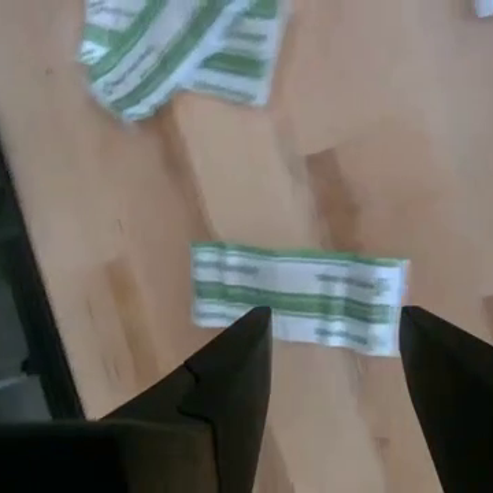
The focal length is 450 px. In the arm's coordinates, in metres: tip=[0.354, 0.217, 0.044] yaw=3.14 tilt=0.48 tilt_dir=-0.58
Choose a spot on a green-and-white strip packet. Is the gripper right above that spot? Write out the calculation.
Green-and-white strip packet: pixel (333, 293)
Spot straight below the gripper: (384, 289)
Offset right in the image ≈ -0.018 m
Offset up in the image ≈ -0.003 m
Image right, in the arm's axes = (cos(yaw), sin(yaw)) = (cos(3.14), sin(3.14)) = (-1.000, 0.002)
Image up, in the arm's axes = (-sin(yaw), cos(yaw)) = (-0.002, -1.000)
Move = offset right * image right + offset up * image up = -0.018 * (-1.000, 0.002) + (-0.003) * (-0.002, -1.000) = (0.018, 0.003) m
New position = tip + move = (0.354, 0.217) + (0.018, 0.003) = (0.372, 0.220) m
Length of the move = sqrt(0.018^2 + 0.003^2) = 0.018 m
Lined up (within 0.02 m)? 0.018 < 0.02, so yes
